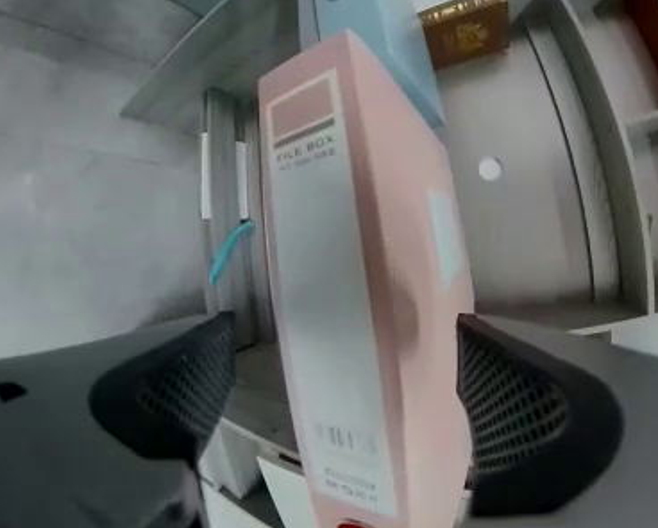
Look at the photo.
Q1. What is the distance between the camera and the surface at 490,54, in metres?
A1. 0.41 m

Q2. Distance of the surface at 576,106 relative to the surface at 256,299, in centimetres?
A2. 83 cm

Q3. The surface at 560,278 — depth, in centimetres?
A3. 43 cm

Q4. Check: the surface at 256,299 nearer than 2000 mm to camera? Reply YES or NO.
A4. YES

